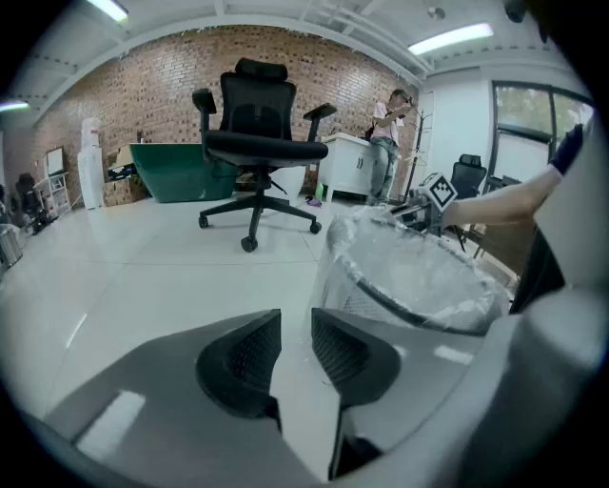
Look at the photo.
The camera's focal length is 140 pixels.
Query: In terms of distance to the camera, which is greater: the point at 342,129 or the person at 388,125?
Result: the point at 342,129
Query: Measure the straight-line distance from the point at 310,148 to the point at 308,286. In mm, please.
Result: about 529 mm
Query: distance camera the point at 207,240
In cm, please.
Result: about 62.3 cm
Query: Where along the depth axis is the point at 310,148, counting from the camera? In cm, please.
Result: about 52.0 cm
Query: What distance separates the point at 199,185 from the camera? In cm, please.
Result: about 113.2 cm
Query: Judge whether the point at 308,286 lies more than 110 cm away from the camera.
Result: no
